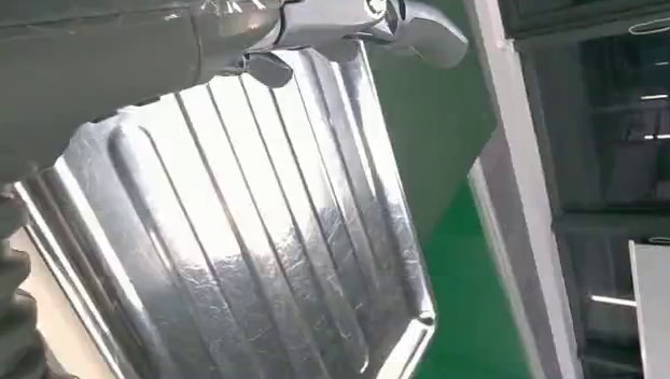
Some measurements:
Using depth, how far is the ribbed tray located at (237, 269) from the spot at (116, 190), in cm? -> approximately 7.6 centimeters
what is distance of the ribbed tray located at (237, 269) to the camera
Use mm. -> approximately 248 millimeters
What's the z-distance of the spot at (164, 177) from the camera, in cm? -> approximately 21.9 centimeters
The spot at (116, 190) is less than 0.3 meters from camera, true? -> yes
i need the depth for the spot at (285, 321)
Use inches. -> approximately 10.7 inches
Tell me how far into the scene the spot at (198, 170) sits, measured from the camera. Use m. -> approximately 0.234 meters
